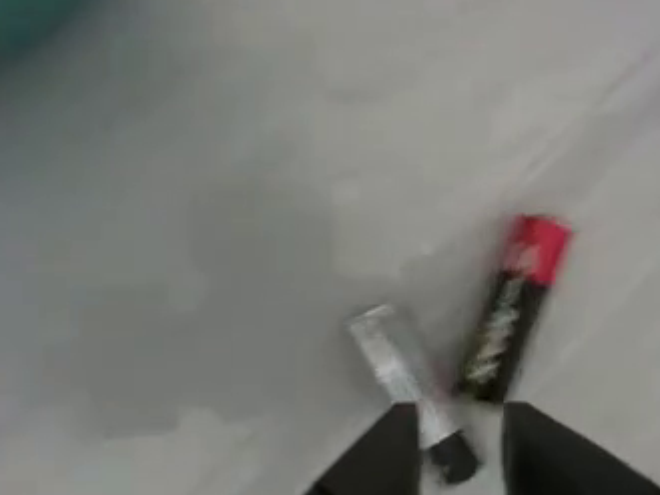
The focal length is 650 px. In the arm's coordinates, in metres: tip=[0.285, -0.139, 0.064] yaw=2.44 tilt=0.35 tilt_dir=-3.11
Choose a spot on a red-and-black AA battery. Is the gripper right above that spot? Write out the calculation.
Red-and-black AA battery: pixel (540, 233)
Where the gripper would land: (368, 362)
Offset right in the picture: about 0.042 m
Offset up in the picture: about 0.034 m
Picture right, in the arm's axes = (cos(yaw), sin(yaw)) = (cos(2.44), sin(2.44)) = (-0.764, 0.645)
Picture up, in the arm's axes = (-sin(yaw), cos(yaw)) = (-0.645, -0.764)
Move = offset right * picture right + offset up * picture up = 0.042 * (-0.764, 0.645) + 0.034 * (-0.645, -0.764) = (-0.054, 0.001) m
Target = tip + move = (0.285, -0.139) + (-0.054, 0.001) = (0.231, -0.138) m
Length of the move = sqrt((-0.054)^2 + 0.001^2) = 0.054 m
Lined up (within 0.02 m)? 0.054 >= 0.02, so no
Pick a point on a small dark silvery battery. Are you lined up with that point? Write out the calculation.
Small dark silvery battery: pixel (384, 333)
Where the gripper would land: (368, 362)
Offset right in the picture: about 0.005 m
Offset up in the picture: about 0.008 m
Picture right, in the arm's axes = (cos(yaw), sin(yaw)) = (cos(2.44), sin(2.44)) = (-0.764, 0.645)
Picture up, in the arm's axes = (-sin(yaw), cos(yaw)) = (-0.645, -0.764)
Move = offset right * picture right + offset up * picture up = 0.005 * (-0.764, 0.645) + 0.008 * (-0.645, -0.764) = (-0.009, -0.003) m
Target = tip + move = (0.285, -0.139) + (-0.009, -0.003) = (0.276, -0.142) m
Length of the move = sqrt((-0.009)^2 + (-0.003)^2) = 0.009 m
Lined up (within 0.02 m)? 0.009 < 0.02, so yes
